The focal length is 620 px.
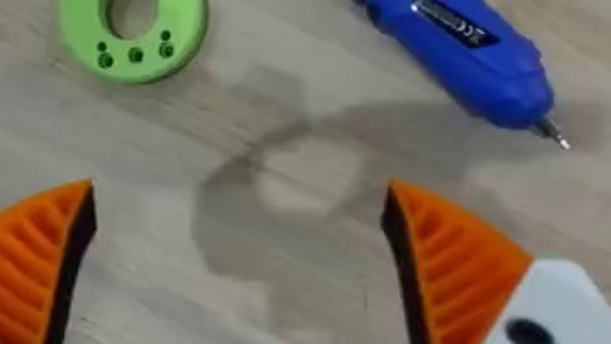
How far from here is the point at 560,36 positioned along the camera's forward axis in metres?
0.40

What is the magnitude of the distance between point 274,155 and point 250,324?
0.11 metres

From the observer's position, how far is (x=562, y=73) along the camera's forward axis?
400 millimetres

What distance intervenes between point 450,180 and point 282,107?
114mm

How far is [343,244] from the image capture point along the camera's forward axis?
0.41 m

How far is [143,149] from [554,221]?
261 mm

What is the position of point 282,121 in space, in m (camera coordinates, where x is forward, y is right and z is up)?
(0.397, -0.015, 0.033)

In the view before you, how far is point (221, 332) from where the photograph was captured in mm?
409

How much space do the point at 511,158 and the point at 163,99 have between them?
0.724ft

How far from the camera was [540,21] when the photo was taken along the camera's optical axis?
1.299ft

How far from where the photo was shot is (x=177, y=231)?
1.318ft

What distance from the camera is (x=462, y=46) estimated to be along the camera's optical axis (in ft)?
1.16

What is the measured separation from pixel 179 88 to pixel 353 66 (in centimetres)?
11.1

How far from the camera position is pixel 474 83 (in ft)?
1.18

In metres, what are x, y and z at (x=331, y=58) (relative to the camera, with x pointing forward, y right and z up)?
(0.394, 0.016, 0.071)

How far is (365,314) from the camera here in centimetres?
41.1

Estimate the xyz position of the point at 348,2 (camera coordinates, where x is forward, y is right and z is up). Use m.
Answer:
(0.391, 0.026, 0.106)

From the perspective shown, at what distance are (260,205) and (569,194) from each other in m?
0.19
